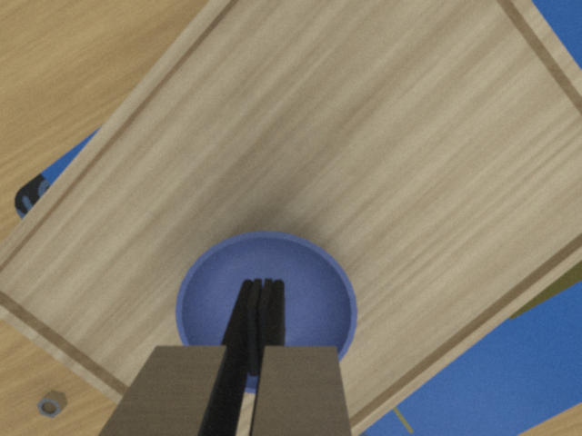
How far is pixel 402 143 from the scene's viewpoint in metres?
0.173

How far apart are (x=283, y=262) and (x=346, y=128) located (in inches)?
3.02

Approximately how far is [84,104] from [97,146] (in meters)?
0.025

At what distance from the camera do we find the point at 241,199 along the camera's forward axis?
178 millimetres

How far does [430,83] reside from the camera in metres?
0.166

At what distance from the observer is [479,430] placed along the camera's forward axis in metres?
0.220

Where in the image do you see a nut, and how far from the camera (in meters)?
[50, 407], 0.209 meters

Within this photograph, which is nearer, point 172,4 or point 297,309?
point 172,4

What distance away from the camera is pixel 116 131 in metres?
0.162

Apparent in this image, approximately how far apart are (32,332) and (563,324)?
302mm

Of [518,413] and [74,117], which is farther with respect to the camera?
[518,413]

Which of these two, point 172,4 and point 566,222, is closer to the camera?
point 172,4

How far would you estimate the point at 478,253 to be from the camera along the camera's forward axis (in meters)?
0.188

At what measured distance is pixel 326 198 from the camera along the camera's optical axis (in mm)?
179

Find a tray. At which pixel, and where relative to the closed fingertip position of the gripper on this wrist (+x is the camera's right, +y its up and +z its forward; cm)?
(328, 158), offset (2.7, 5.7, 7.3)

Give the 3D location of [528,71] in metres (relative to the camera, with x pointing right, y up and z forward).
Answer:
(0.115, 0.071, 0.165)

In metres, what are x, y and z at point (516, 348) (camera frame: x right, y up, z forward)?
(0.136, -0.078, 0.206)

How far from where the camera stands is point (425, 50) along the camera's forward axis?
16.2 centimetres

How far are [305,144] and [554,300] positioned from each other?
0.557ft

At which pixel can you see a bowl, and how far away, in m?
[306,292], 0.187 m
